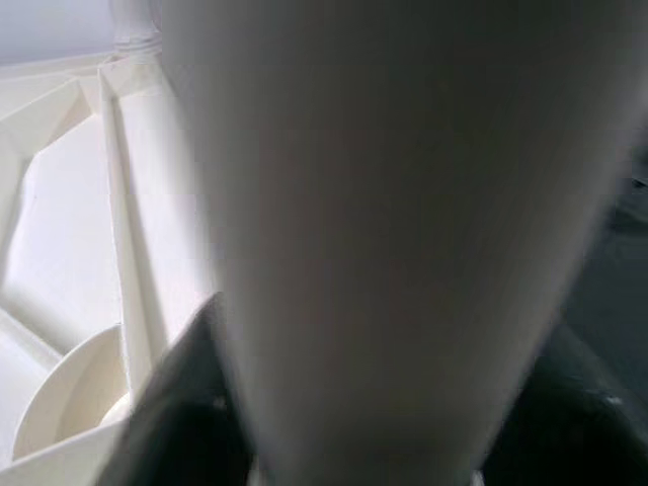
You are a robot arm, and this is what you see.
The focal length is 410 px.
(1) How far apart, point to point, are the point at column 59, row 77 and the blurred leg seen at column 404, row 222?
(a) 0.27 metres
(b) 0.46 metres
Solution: (b)
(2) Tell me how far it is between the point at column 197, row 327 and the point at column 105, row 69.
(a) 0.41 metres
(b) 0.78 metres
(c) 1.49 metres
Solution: (a)
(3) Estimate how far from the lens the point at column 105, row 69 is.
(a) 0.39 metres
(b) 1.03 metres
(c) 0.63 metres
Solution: (a)
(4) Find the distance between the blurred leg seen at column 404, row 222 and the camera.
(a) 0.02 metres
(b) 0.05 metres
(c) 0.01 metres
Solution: (b)
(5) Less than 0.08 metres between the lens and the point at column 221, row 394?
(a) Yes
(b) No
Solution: (a)
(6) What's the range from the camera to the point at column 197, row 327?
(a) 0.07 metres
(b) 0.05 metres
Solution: (a)
